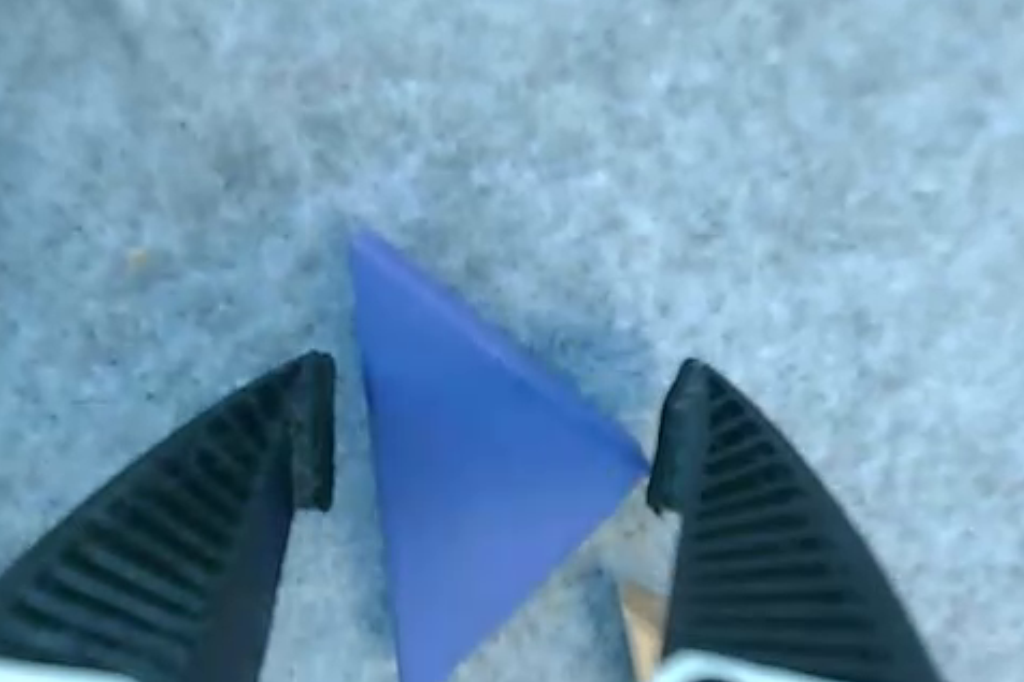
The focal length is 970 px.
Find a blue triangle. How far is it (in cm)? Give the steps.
Position in the image: (500, 470)
Edge pixels: (378, 469), (632, 437)
Size in pixels = sqrt((632 - 378)^2 + (469 - 437)^2) = 256 px
Actual size ≈ 3.1 cm
Distance = focal length * actual size / size in pixels = 970 * 3.1 / 256 = 11.7 cm
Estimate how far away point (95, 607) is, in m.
0.084
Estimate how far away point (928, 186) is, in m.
0.119
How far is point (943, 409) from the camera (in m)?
0.125
